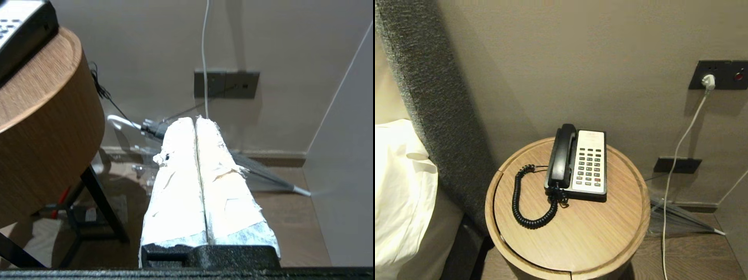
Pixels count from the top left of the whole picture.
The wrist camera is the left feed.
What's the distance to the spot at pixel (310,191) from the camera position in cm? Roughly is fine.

90 centimetres

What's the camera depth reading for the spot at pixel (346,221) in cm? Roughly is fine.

68 centimetres

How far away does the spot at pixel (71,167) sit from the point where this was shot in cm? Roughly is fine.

39 centimetres

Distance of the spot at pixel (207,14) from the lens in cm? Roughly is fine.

58 centimetres

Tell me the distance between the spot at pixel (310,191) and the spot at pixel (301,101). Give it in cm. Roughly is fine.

34 centimetres

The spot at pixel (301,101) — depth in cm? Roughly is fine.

76 centimetres

